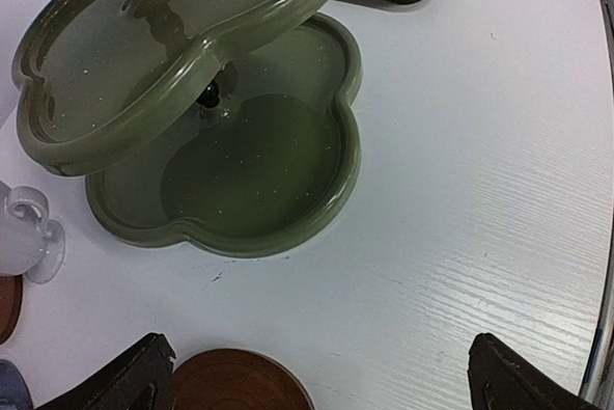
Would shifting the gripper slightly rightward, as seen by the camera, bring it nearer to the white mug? no
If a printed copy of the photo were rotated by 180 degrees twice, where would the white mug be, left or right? left
